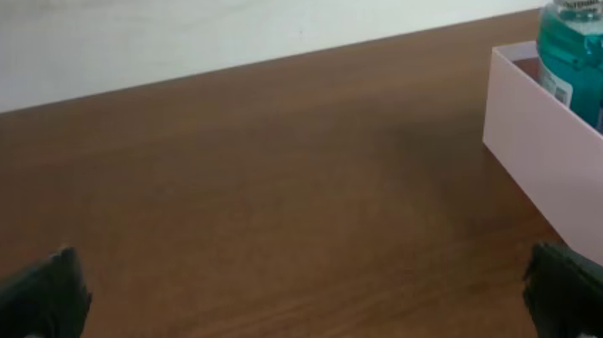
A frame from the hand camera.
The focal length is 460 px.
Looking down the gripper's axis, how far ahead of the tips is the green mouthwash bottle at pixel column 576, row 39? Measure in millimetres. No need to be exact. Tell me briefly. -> Roughly 210 mm.
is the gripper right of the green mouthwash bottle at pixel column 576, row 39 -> no
